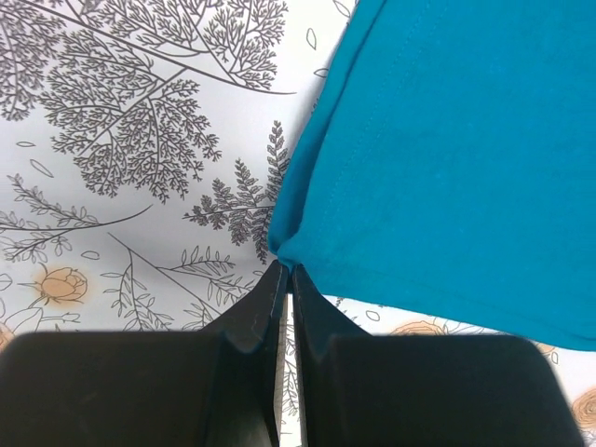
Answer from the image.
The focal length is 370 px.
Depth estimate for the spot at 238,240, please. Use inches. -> 6.2 in.
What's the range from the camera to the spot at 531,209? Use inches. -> 6.5 in.
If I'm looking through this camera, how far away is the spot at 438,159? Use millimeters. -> 150 mm.
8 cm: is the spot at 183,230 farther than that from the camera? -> Yes.
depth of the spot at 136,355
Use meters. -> 0.032 m.
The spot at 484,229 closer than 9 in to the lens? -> Yes.
